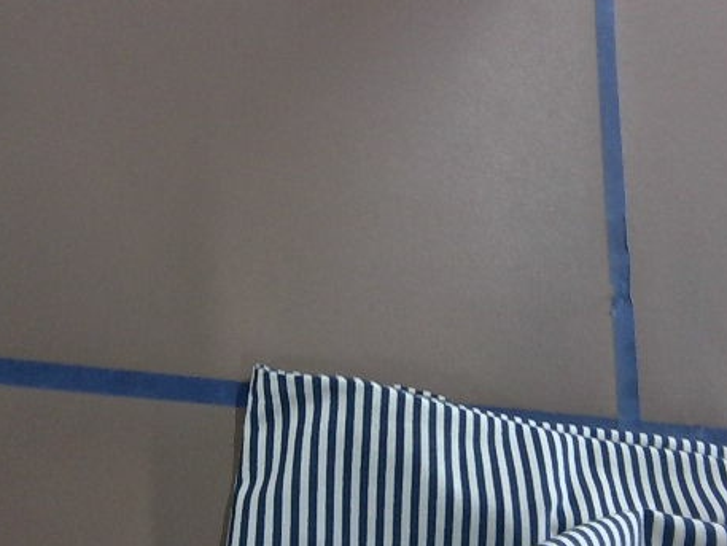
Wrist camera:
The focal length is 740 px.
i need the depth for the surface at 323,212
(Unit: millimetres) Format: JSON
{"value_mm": 314}
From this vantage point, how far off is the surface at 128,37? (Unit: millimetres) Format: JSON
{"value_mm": 324}
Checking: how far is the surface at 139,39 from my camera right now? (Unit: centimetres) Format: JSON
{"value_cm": 32.5}
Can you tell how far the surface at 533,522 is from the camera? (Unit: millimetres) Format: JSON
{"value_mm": 279}
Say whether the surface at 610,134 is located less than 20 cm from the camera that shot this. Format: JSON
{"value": false}
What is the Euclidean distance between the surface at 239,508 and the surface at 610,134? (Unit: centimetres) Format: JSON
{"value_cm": 23.4}
